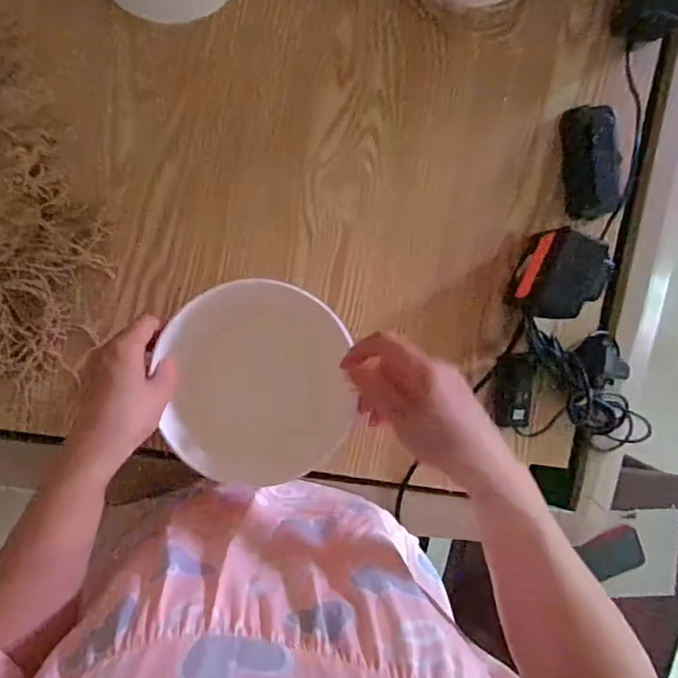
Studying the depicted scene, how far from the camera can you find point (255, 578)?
36.5 cm

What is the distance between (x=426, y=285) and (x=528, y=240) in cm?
11.5

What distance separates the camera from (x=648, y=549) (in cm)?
105.3

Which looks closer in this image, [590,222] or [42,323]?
[42,323]

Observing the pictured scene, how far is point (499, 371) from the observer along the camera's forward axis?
0.61 meters

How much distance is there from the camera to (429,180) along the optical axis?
61.0 centimetres

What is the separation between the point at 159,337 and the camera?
16.58 inches

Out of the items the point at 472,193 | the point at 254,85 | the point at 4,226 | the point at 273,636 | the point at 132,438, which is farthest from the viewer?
the point at 472,193

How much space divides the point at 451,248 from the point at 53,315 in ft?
1.37

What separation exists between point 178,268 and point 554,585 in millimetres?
419

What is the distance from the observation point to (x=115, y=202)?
0.53 meters

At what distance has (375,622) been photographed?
0.33 metres

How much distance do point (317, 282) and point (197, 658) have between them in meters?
0.38

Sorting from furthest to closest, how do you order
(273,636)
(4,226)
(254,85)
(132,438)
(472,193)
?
(472,193)
(254,85)
(4,226)
(132,438)
(273,636)

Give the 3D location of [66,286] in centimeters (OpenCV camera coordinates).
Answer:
(-27.0, -5.3, 51.4)

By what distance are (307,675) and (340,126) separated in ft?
1.60

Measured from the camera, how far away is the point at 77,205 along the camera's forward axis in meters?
0.51

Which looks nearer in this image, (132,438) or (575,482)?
(132,438)

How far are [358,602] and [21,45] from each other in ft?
1.87

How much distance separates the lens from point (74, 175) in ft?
1.67

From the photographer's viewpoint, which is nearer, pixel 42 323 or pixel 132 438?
pixel 132 438

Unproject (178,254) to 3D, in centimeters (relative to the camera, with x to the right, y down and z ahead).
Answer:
(-16.6, -8.7, 54.8)

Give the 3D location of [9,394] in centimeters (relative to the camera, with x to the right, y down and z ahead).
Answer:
(-33.3, 5.6, 51.3)
